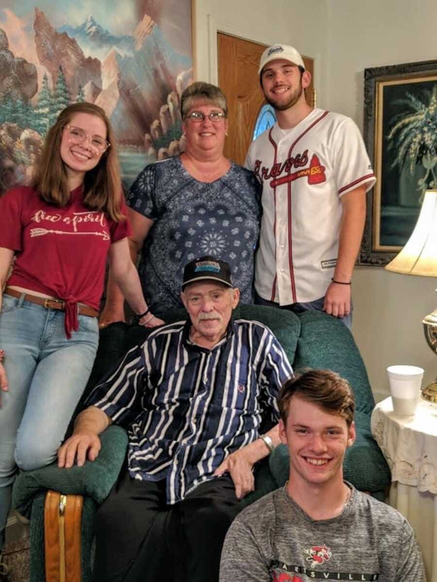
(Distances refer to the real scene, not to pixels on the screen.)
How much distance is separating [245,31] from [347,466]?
246 centimetres

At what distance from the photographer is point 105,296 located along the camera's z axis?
109 inches

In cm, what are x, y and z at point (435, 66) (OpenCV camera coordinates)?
(123, -127, 371)

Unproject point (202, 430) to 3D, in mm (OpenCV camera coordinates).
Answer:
(-49, 425, 1984)

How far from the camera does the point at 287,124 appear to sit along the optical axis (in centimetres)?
264

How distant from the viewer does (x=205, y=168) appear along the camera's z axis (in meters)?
2.57

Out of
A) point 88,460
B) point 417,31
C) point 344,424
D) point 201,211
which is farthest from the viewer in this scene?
point 417,31

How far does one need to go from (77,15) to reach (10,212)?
1.00 m

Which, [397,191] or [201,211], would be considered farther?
[397,191]

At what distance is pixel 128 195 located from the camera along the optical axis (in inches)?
102

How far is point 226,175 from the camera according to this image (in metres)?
2.59

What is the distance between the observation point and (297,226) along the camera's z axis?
2.58 metres

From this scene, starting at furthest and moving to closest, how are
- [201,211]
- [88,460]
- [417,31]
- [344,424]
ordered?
[417,31]
[201,211]
[88,460]
[344,424]

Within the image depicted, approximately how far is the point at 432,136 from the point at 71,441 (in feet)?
9.32

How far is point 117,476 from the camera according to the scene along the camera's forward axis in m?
1.88

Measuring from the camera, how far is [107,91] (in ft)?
8.88

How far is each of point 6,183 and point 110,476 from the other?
1120mm

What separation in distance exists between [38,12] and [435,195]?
5.15 feet

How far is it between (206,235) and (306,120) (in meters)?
0.63

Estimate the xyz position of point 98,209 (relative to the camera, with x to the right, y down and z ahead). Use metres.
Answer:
(-0.40, -0.27, 2.17)

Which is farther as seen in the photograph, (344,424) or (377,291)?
(377,291)

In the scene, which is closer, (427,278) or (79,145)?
(79,145)

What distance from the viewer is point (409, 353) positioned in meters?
3.96
